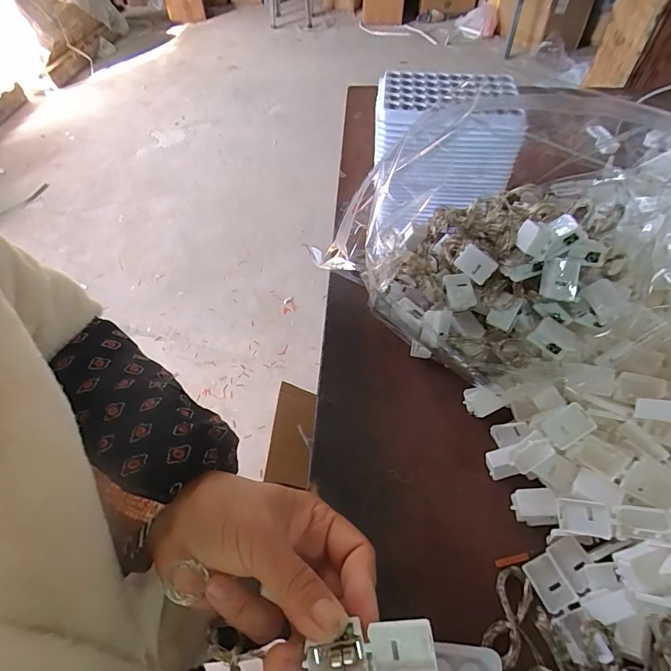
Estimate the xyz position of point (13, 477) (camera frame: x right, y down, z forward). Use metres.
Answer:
(-0.132, 0.058, 0.163)

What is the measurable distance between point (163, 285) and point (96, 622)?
53.03 inches

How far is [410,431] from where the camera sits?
30.6 centimetres

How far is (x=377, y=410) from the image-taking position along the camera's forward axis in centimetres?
31.6

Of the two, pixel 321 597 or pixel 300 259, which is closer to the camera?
pixel 321 597

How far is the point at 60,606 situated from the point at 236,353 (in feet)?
3.45

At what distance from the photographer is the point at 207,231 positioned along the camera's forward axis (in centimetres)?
162.9

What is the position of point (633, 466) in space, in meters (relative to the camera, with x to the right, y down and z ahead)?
(0.177, 0.078, 0.235)

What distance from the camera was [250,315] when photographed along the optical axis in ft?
4.31

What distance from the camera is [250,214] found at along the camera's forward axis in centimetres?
169.8

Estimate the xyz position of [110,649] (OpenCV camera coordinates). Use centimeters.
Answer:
(-10.7, 15.0, 18.9)

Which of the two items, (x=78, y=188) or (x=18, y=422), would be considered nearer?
(x=18, y=422)

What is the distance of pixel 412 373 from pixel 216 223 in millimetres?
1508

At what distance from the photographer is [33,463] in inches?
6.71

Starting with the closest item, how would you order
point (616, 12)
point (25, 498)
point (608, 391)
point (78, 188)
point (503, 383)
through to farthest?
point (25, 498) < point (608, 391) < point (503, 383) < point (616, 12) < point (78, 188)

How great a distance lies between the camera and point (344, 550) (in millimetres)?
214

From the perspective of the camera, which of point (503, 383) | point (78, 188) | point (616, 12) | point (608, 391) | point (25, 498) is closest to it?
point (25, 498)

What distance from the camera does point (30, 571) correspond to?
16.2cm

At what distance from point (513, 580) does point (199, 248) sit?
4.990 feet

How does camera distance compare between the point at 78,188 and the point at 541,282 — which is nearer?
the point at 541,282

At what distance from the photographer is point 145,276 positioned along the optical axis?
55.54 inches

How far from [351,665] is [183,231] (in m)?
1.67

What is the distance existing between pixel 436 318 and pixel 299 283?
111.5cm
